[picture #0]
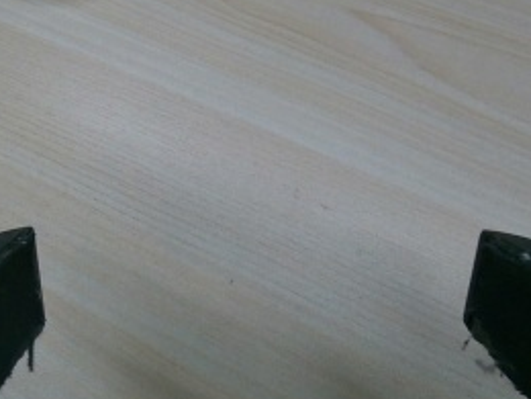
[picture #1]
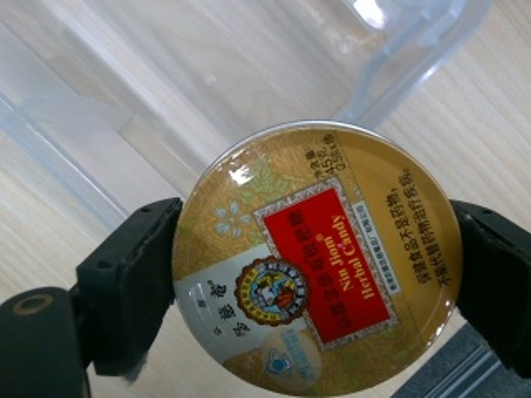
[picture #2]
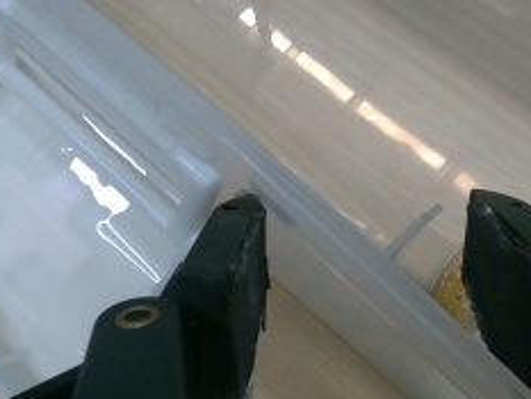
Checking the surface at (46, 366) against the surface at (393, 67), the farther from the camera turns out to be the surface at (393, 67).
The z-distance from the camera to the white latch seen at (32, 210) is 190 mm.
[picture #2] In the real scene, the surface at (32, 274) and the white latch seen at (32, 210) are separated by 23 mm, point to point.
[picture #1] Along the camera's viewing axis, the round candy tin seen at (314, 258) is 74 mm out.
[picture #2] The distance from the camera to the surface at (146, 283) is 179 mm.
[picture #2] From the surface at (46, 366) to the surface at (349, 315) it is 104 mm.
